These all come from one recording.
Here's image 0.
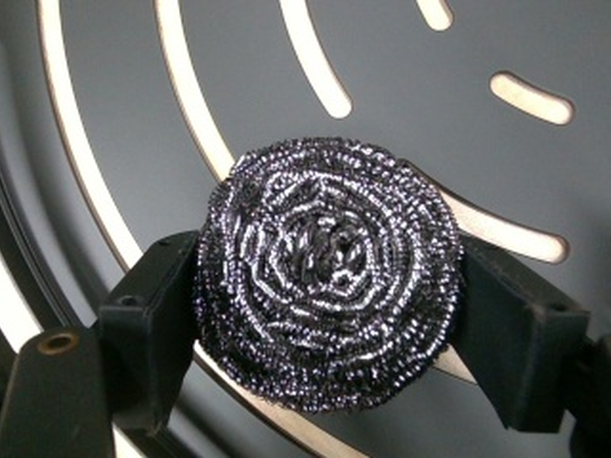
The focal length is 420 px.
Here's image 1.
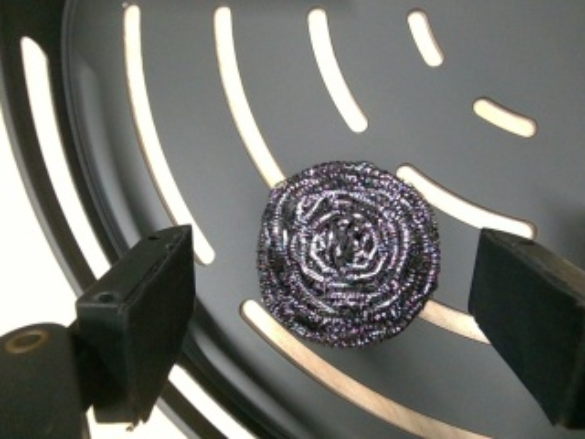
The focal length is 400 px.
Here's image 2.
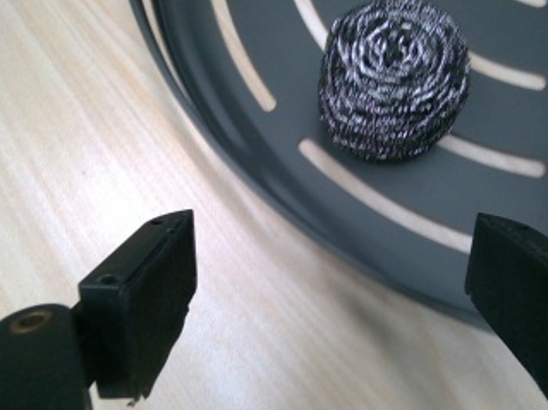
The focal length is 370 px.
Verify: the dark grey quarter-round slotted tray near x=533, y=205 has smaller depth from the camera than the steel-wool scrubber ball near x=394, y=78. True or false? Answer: False
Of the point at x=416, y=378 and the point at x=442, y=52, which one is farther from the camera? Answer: The point at x=416, y=378
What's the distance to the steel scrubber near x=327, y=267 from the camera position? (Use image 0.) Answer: Approximately 6.9 centimetres
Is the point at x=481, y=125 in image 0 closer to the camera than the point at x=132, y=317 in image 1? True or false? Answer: False
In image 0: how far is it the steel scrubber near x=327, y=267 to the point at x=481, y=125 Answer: Approximately 8.3 centimetres
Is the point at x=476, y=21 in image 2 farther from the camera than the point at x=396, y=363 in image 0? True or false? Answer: True
